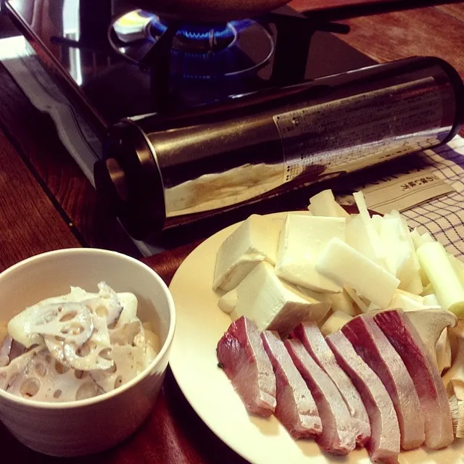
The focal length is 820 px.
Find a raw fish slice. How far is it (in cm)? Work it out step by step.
Pixel: (370, 399)
Edge pixels: (338, 330), (396, 461)
Span in pixels = √((396 − 338)² + (461 − 330)²) = 143 px
Real span ≈ 7.6 cm
Distance from the camera = focal length × real span ÷ span in pixels = 820 × 7.6 ÷ 143 = 43.6 cm
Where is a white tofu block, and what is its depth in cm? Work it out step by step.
Pixel: (275, 301)
Edge pixels: (235, 289), (323, 317)
Span in pixels = √((323 − 235)² + (317 − 289)²) = 92 px
Real span ≈ 5.4 cm
Distance from the camera = focal length × real span ÷ span in pixels = 820 × 5.4 ÷ 92 = 48.1 cm
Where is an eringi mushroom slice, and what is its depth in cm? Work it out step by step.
Pixel: (431, 326)
Edge pixels: (431, 309), (440, 371)
Span in pixels = √((440 − 431)² + (371 − 309)²) = 63 px
Real span ≈ 3.5 cm
Distance from the camera = focal length × real span ÷ span in pixels = 820 × 3.5 ÷ 63 = 45.6 cm
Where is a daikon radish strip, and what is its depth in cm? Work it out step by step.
Pixel: (357, 272)
Edge pixels: (322, 251), (393, 294)
Span in pixels = √((393 − 322)² + (294 − 251)²) = 83 px
Real span ≈ 4.9 cm
Distance from the camera = focal length × real span ÷ span in pixels = 820 × 4.9 ÷ 83 = 48.4 cm
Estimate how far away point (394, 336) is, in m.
0.45
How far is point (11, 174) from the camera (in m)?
0.60
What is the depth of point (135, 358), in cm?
39.7
